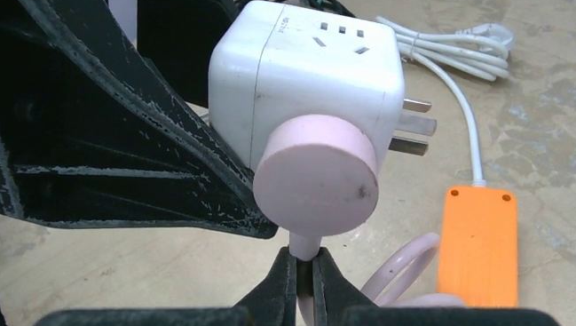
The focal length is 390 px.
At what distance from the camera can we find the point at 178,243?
35.9cm

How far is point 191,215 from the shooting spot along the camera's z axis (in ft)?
0.433

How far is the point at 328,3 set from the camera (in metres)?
0.535

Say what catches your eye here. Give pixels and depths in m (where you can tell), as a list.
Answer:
- pink cord (304, 248)
- orange socket (479, 245): 0.254 m

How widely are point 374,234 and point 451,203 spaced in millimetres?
68

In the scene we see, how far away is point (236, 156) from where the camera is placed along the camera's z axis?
4.79 inches

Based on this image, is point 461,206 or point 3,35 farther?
point 461,206

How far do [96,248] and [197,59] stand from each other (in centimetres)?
28.7

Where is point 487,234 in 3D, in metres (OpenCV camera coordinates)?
(0.139, 0.050, 0.257)

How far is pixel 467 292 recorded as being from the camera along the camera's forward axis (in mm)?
237

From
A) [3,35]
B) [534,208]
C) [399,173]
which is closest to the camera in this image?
[3,35]

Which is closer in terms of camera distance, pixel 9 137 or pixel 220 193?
pixel 9 137

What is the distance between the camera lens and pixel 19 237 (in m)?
0.417

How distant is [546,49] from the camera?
1.300 ft

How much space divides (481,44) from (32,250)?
49.1 cm

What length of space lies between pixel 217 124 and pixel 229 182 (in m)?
0.018

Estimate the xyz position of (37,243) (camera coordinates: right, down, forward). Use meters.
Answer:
(-0.257, 0.084, 0.405)

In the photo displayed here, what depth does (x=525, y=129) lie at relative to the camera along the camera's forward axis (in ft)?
1.114
